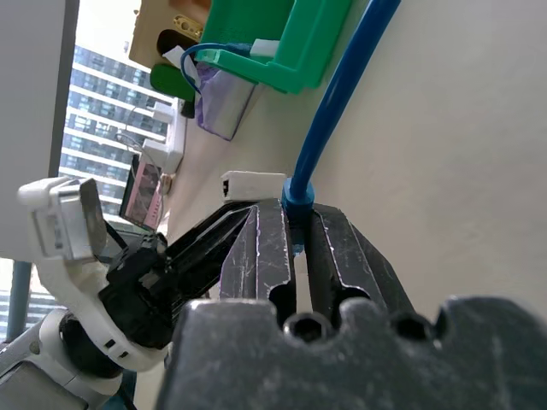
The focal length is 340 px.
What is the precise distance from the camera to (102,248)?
0.587 feet

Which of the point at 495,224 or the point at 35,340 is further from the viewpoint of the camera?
the point at 35,340

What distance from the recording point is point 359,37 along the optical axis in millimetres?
68

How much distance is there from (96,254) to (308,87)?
0.190m

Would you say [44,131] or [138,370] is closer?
[138,370]

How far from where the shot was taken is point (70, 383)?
0.596 feet

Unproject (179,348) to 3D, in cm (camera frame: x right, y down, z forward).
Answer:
(-1.2, 2.0, 4.7)

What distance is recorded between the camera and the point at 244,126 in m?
0.383

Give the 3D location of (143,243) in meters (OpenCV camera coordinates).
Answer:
(-0.066, 0.021, 0.182)

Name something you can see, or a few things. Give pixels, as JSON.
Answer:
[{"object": "thin bright blue cable", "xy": [338, 95]}]

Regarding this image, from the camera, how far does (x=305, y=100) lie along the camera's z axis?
0.265 meters

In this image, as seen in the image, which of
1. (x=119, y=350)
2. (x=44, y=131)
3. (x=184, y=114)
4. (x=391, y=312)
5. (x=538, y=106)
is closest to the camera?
(x=391, y=312)

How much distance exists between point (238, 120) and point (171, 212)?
0.992 ft

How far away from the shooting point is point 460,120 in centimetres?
14.4

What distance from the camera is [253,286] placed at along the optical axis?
6.3 centimetres

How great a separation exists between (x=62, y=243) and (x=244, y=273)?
0.135 meters

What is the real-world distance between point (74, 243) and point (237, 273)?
0.128 meters

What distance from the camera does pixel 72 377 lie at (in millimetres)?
181
